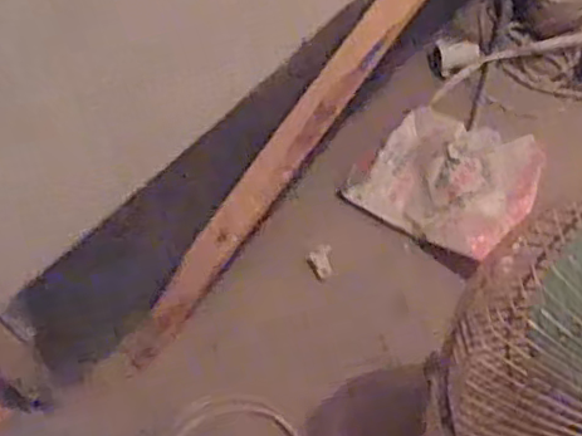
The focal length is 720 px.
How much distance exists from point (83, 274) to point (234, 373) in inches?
9.72

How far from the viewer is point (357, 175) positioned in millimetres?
893

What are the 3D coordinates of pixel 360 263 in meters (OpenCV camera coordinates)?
(0.084, 0.055, 0.878)

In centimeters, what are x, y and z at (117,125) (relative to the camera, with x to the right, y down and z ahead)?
(-15.5, -8.3, 65.0)

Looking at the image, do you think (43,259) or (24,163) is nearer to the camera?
(24,163)

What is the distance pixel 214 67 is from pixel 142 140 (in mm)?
102

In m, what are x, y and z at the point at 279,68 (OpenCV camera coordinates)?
(-0.012, -0.154, 0.749)

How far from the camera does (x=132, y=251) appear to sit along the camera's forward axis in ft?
2.419

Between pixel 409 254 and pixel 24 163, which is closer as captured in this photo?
pixel 24 163

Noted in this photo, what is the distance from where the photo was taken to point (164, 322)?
0.816m

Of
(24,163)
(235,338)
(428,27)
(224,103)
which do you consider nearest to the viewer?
(24,163)

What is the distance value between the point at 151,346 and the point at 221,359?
0.295 ft

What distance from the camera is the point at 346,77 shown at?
80.3cm

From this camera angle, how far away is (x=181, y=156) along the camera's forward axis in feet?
2.345

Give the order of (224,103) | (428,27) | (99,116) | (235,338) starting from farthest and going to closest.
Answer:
(428,27) > (235,338) > (224,103) > (99,116)

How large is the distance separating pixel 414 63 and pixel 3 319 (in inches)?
23.79

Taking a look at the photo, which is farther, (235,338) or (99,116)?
(235,338)

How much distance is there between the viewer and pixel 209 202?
0.776 m

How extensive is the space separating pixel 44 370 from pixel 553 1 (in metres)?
0.775

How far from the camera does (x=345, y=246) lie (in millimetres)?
878

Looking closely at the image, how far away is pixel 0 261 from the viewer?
598mm

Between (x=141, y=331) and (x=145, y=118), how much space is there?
0.252 metres

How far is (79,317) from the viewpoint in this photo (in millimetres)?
723
